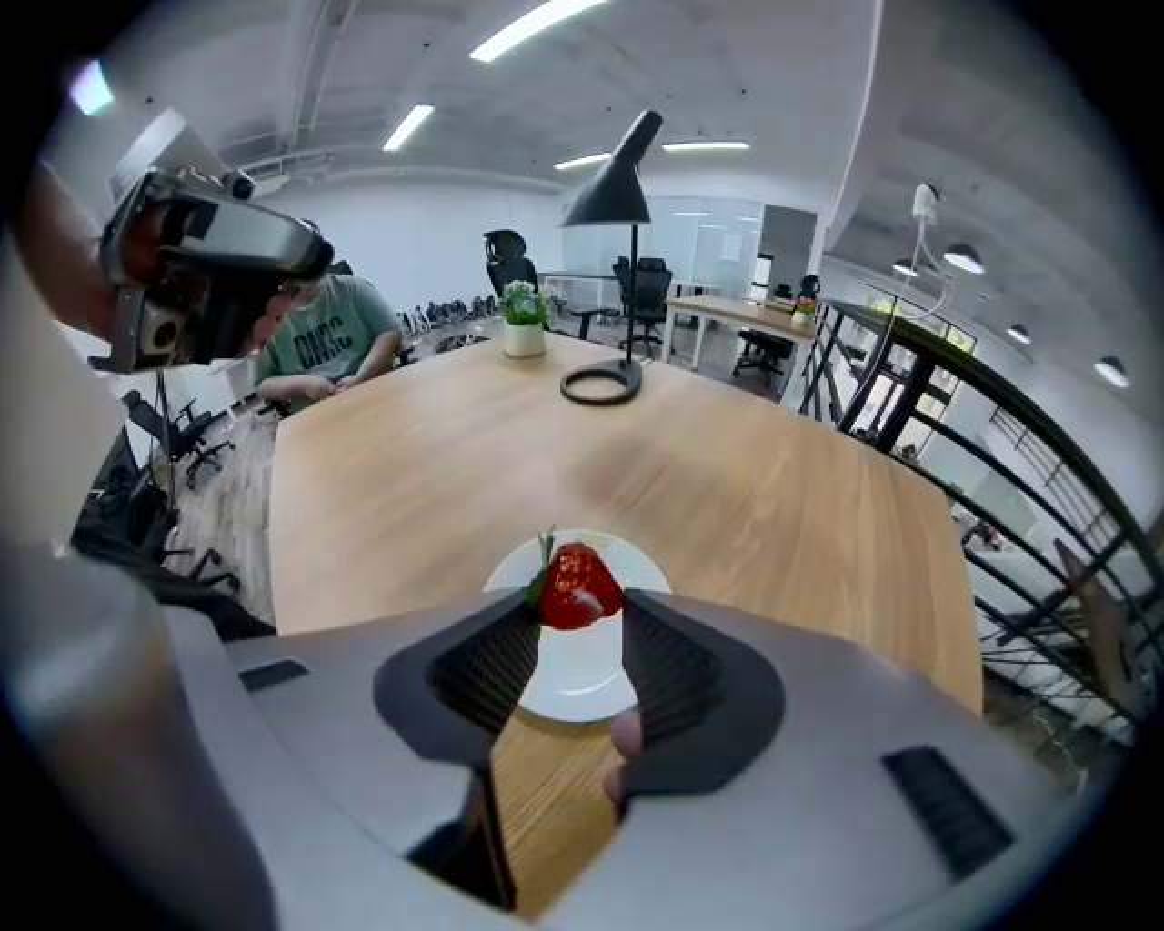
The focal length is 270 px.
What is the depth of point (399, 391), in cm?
51.8
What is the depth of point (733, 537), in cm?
25.7
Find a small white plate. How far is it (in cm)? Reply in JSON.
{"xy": [582, 679], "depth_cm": 16.2}
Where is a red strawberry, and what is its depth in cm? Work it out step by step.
Pixel: (577, 588)
Edges: (566, 630), (590, 548)
Span in pixels = sqrt((590 - 566)**2 + (630 - 548)**2) = 85 px
Physical span ~ 2.9 cm
Depth = focal length * physical span / span in pixels = 270 * 2.9 / 85 = 9.2 cm
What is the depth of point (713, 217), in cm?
340.2
